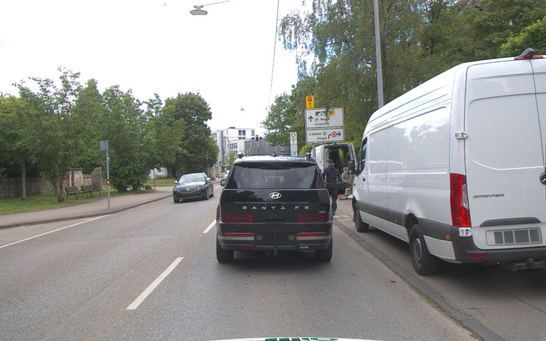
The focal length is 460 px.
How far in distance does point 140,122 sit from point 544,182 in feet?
103

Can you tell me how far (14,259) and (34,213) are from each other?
11.2 m

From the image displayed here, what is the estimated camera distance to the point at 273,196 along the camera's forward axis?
659 centimetres

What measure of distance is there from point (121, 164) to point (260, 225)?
2898cm

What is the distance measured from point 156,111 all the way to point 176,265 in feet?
102

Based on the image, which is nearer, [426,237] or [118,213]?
[426,237]

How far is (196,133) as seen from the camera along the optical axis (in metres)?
59.4

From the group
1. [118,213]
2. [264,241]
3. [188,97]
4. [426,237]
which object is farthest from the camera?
[188,97]

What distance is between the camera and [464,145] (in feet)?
16.7

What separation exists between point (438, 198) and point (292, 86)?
60210mm

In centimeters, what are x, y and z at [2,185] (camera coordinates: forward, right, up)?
(2815, -1685, -105)

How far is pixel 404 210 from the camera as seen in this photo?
7206 millimetres

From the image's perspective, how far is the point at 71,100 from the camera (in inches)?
901

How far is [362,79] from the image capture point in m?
20.3

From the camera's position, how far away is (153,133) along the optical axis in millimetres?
34491

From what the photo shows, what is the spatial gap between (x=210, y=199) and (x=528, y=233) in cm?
2030

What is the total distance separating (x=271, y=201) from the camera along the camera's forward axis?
21.6 ft

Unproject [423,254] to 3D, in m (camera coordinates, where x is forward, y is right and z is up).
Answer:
(6.47, 2.05, -1.16)

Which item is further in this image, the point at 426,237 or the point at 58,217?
the point at 58,217

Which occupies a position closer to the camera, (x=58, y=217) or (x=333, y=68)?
(x=58, y=217)

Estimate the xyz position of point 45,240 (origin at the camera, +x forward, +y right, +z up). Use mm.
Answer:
(11440, -5768, -1733)

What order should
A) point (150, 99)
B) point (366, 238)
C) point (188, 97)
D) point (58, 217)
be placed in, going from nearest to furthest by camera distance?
point (366, 238), point (58, 217), point (150, 99), point (188, 97)

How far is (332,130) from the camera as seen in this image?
945 inches
